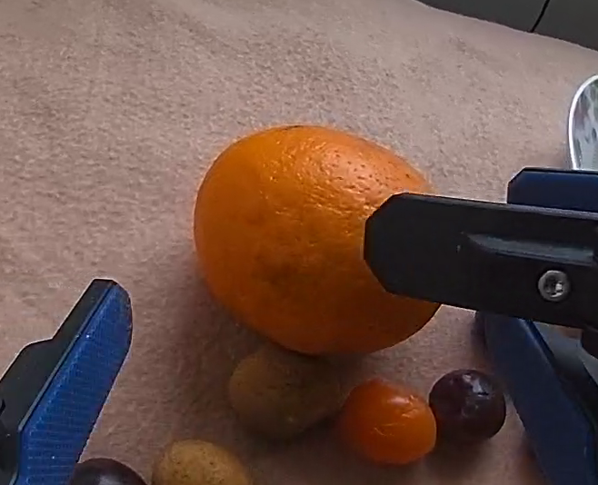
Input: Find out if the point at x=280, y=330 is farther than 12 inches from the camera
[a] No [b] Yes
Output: a
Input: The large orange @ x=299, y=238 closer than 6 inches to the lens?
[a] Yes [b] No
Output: a
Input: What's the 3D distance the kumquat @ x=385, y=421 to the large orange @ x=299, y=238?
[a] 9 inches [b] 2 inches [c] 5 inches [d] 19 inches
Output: b
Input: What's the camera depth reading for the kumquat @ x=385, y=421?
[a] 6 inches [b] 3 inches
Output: a
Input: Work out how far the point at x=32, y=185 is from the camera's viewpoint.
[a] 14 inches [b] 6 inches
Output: b
